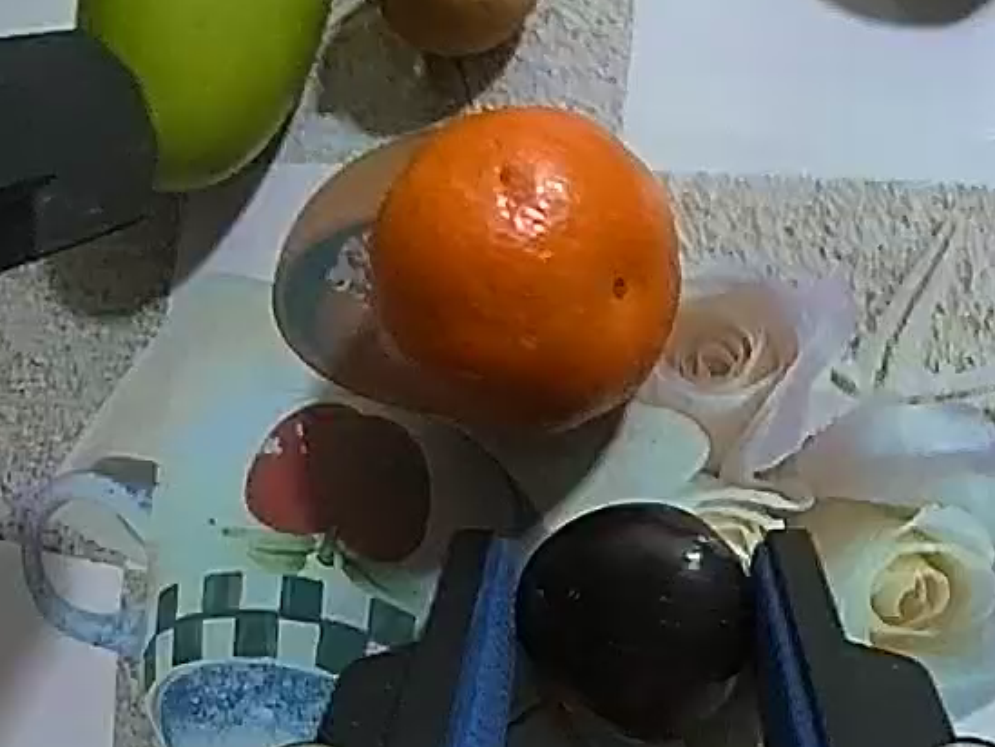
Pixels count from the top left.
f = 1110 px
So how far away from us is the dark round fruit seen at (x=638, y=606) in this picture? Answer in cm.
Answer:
about 11.4 centimetres
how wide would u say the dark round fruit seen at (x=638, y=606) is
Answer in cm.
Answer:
about 2.6 centimetres
